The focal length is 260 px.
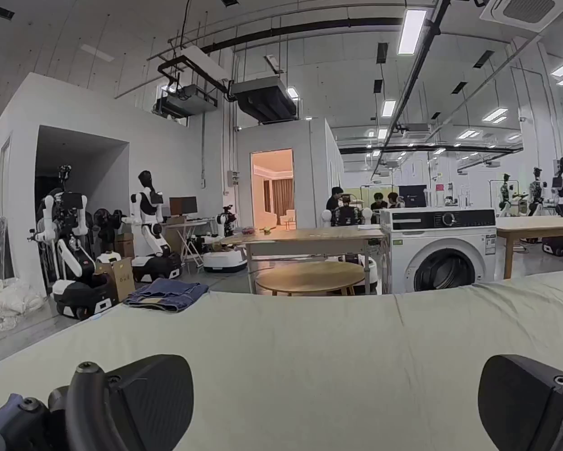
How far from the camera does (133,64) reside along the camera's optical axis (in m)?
5.181

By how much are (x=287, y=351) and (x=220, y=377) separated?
164 millimetres

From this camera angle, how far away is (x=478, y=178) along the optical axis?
18.930 ft

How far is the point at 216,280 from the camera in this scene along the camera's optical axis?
3406 millimetres

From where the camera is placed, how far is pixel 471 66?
5.493 meters

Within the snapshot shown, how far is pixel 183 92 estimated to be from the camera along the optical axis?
4886 mm

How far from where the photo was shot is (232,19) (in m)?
4.156

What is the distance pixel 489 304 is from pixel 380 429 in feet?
1.828

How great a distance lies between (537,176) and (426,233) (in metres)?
4.872

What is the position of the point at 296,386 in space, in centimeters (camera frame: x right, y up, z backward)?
(1.5, -28.4, -39.9)

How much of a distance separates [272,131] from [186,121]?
89.94 inches

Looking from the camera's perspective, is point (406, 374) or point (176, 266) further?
point (176, 266)

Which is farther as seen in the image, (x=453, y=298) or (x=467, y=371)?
(x=453, y=298)

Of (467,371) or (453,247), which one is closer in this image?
(467,371)

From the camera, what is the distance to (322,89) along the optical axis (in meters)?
7.866

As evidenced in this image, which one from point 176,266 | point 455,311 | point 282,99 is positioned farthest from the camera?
point 282,99

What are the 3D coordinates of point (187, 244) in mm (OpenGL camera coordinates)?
(-1691, -332, -4484)

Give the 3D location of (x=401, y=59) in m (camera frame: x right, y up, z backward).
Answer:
(3.284, 4.963, -6.010)

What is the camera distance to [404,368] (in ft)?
1.299

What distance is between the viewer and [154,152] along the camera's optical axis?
4.965 m

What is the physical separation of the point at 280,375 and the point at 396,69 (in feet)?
28.508

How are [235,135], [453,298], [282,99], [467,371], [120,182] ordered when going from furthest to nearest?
[235,135]
[282,99]
[120,182]
[453,298]
[467,371]

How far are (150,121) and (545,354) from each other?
611.8 cm
